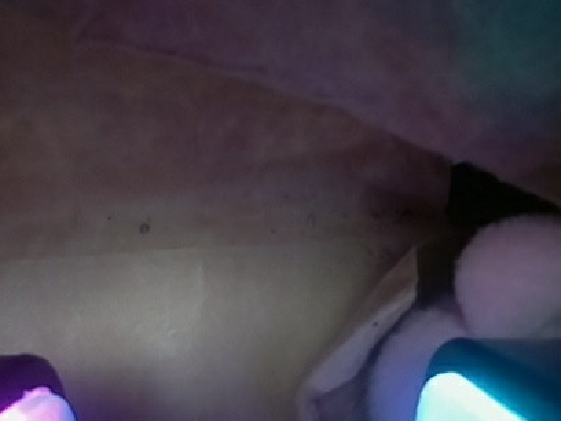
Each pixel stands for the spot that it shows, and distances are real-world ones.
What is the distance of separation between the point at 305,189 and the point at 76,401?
72 millimetres

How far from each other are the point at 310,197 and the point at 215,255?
0.027m

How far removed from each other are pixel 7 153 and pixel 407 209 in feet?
0.310

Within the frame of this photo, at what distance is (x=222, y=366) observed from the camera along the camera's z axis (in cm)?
10.1

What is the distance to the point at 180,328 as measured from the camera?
101 mm

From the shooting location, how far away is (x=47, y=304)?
0.099m

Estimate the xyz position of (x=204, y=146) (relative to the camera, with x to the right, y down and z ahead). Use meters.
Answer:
(-0.017, -0.015, 0.102)

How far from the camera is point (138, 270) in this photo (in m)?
0.103

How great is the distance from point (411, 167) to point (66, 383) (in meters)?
0.095

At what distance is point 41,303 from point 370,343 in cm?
7.3

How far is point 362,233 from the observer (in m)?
0.112

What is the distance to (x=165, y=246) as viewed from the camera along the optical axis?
10.5cm

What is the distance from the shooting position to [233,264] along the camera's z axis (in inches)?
4.19

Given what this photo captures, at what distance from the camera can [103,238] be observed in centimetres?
10.4

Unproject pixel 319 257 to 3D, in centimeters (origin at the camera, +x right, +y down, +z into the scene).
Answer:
(0.9, 1.1, 10.9)

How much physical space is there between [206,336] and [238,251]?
0.021 metres

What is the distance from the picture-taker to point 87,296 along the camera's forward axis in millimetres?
100

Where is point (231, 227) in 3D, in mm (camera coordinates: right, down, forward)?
(-11, 4, 108)
